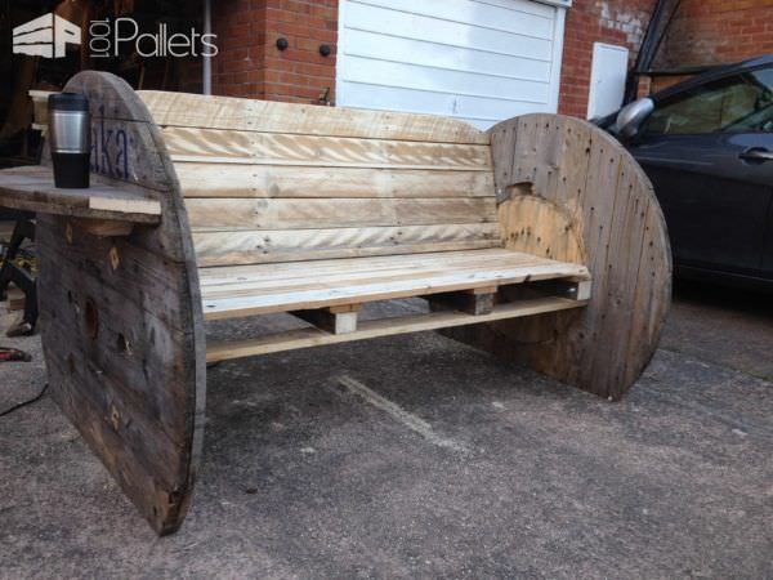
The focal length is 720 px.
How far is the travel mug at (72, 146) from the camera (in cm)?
199.9
